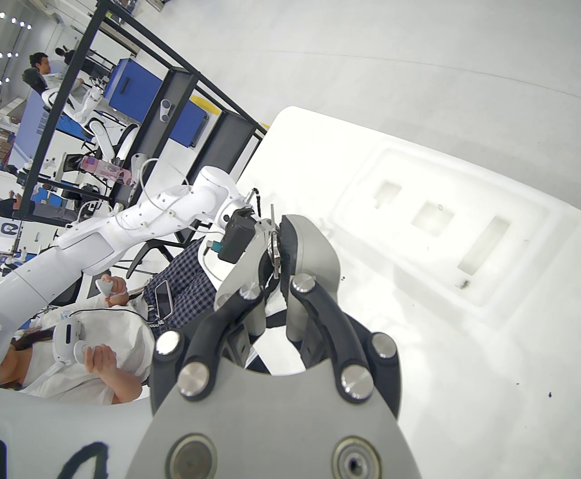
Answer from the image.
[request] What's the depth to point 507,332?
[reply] about 11.9 inches
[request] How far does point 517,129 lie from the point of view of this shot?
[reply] about 31.2 inches
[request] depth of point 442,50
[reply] about 40.4 inches
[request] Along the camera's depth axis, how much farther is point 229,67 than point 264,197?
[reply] about 63.8 inches
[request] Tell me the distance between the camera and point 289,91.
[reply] about 64.5 inches
